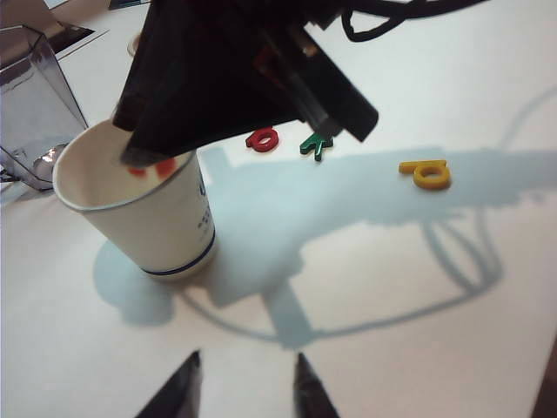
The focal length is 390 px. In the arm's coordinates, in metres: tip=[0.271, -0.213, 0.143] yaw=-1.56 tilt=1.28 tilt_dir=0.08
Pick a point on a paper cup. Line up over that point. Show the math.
Paper cup: at (157, 218)
Where the gripper would land: below the picture
Offset right in the picture ≈ -0.065 m
Offset up in the picture ≈ 0.095 m
Picture right, in the arm's axes = (cos(yaw), sin(yaw)) = (cos(-1.56), sin(-1.56)) = (0.011, -1.000)
Picture up, in the arm's axes = (-sin(yaw), cos(yaw)) = (1.000, 0.011)
Move = offset right · picture right + offset up · picture up = -0.065 · (0.011, -1.000) + 0.095 · (1.000, 0.011) = (0.094, 0.066) m
New position = tip + move = (0.271, -0.213) + (0.094, 0.066) = (0.365, -0.147) m
Distance to move = √(0.094² + 0.066²) = 0.115 m
Lined up to begin with (within 0.02 m)? 0.115 ≥ 0.02, so no
